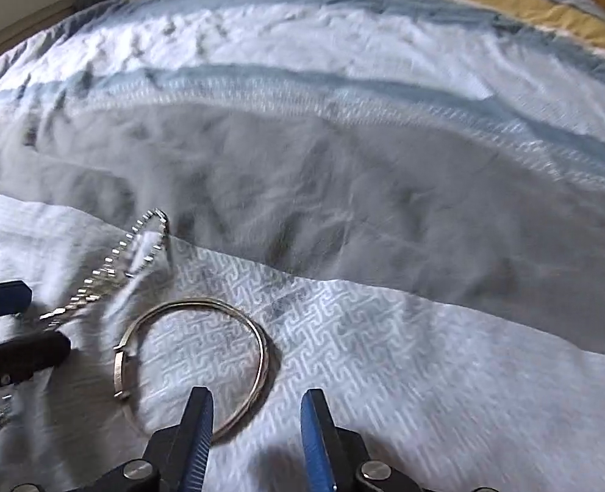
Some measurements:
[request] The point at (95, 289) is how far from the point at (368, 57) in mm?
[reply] 368 millimeters.
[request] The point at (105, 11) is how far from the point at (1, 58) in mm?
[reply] 386 millimeters.
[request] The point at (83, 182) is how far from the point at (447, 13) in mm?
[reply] 700 millimeters.
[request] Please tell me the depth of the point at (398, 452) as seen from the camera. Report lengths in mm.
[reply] 115 millimeters.
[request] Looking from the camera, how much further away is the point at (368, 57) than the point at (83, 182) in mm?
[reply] 156 millimeters.
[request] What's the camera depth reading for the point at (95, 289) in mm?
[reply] 169 millimeters.
